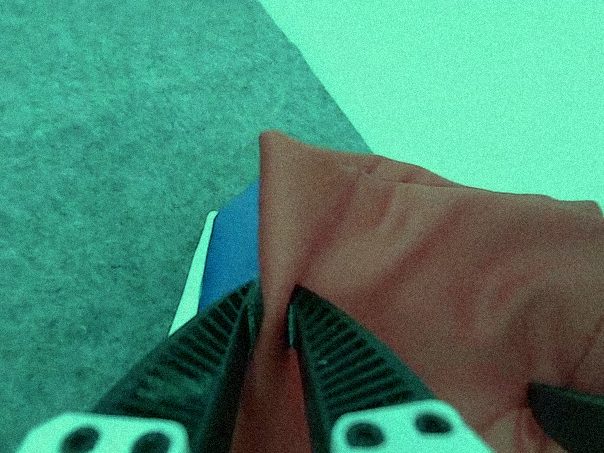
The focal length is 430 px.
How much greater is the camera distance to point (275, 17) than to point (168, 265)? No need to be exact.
0.17 m

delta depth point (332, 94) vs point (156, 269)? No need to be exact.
0.16 m

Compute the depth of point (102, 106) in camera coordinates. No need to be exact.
0.31 m

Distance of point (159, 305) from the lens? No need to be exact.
0.26 m

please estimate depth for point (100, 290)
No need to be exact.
0.24 m

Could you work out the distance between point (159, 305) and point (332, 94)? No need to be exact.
0.27 m

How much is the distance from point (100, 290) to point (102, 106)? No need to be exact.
0.14 m

